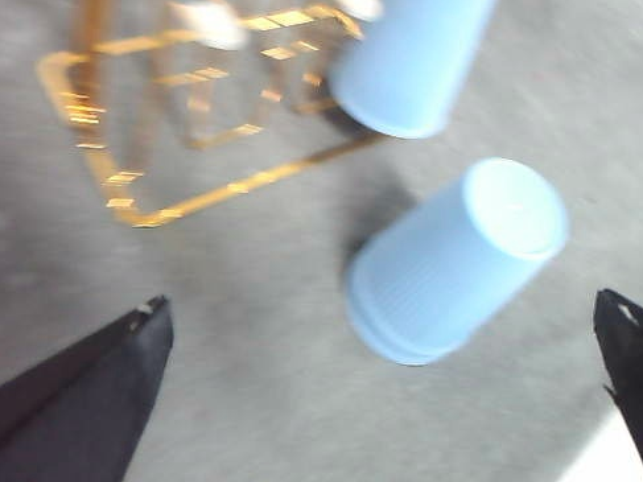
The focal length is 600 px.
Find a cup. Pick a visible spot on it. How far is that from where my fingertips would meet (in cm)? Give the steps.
Where the fingertips would meet: pixel (389, 311), depth ≈ 12.3 cm
Cup: pixel (429, 279), depth ≈ 30.7 cm
Forward = object depth − fingertip depth = 30.7 − 12.3 = 18.4 cm
Right of the fingertips ≈ 2.2 cm
Down from the fingertips ≈ 2.8 cm
Straight-line distance = √(forward² + right² + down²) = √(18.4² + 2.2² + 2.8²) = 18.7 cm
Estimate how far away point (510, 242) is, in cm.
27.5
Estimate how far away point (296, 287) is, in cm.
36.4
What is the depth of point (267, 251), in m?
0.37
